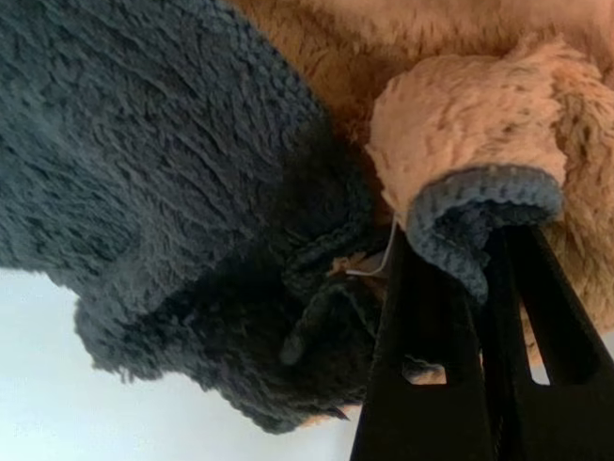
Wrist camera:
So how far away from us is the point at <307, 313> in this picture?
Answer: 12.8 centimetres
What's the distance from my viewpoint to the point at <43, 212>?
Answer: 14.0 centimetres
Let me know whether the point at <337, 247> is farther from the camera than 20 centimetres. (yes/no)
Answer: no
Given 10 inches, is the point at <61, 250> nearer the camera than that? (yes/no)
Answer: yes
